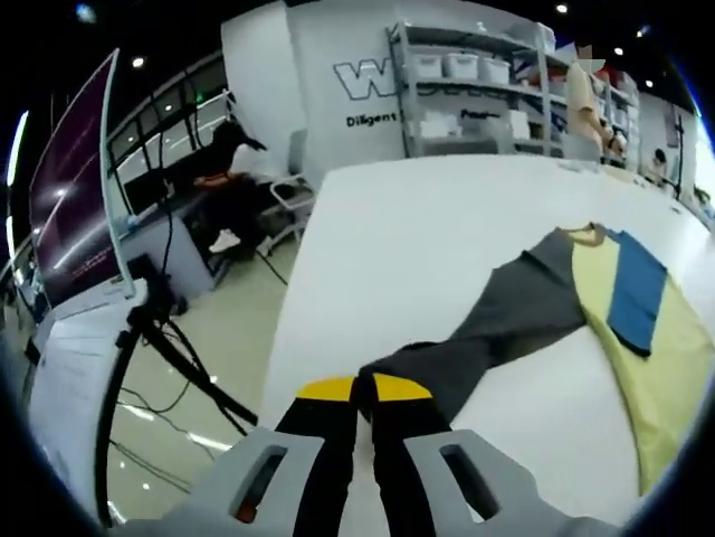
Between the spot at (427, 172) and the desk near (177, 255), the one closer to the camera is the spot at (427, 172).
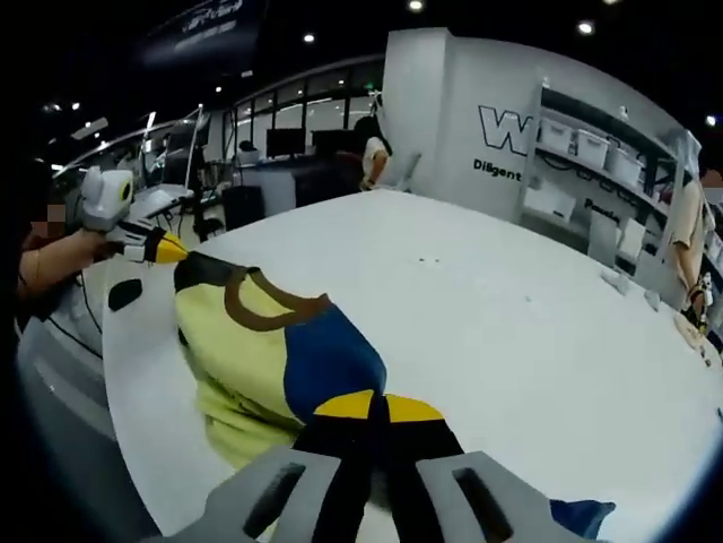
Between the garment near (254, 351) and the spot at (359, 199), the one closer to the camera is the garment near (254, 351).
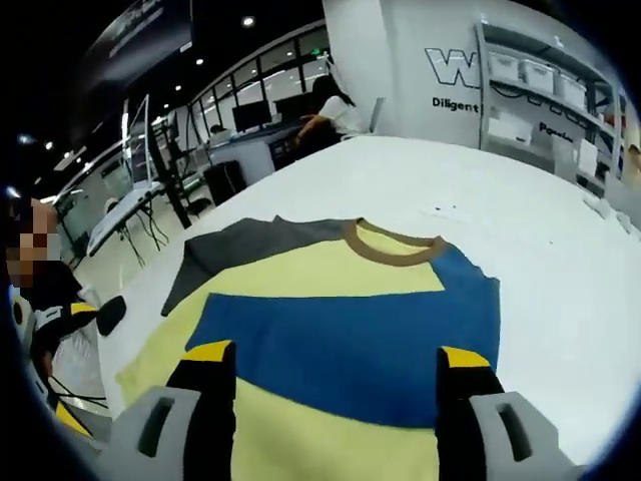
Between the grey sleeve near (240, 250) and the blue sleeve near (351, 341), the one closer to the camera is the blue sleeve.
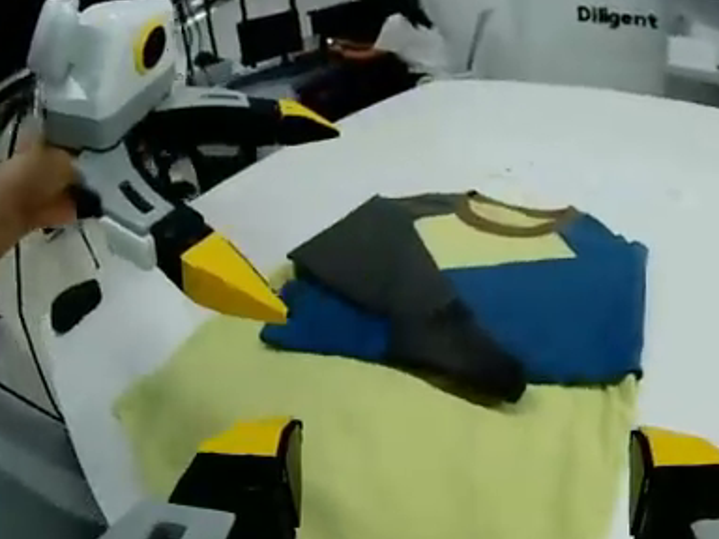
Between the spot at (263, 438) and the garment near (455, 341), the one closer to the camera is the spot at (263, 438).
